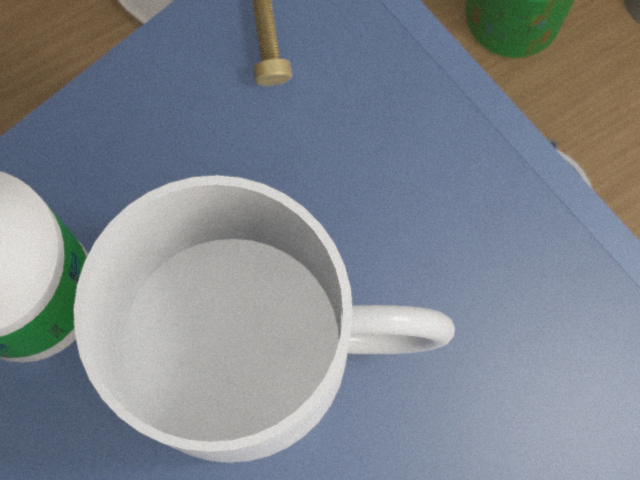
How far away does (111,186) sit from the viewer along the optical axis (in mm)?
539

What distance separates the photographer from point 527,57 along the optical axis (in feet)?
3.367

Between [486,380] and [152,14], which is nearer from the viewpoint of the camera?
[486,380]

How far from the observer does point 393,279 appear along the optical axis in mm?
532

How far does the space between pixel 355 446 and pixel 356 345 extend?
44 mm

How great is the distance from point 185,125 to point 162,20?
0.150ft

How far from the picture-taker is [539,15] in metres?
0.932

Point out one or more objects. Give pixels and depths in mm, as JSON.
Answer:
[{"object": "bolt", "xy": [269, 48], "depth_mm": 539}]

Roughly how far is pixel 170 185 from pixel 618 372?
7.72 inches

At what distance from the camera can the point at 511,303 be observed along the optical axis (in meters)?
0.530

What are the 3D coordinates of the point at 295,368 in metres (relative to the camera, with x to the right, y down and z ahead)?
(-0.009, 0.049, 0.521)

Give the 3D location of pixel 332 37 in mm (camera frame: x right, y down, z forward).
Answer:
(5, -82, 552)

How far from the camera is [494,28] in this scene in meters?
0.976

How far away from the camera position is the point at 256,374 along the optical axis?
0.521 metres

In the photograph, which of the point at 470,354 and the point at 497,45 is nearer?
the point at 470,354

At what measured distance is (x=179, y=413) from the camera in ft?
1.698

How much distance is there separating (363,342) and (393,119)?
0.322 ft

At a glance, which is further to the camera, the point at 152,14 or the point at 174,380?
the point at 152,14
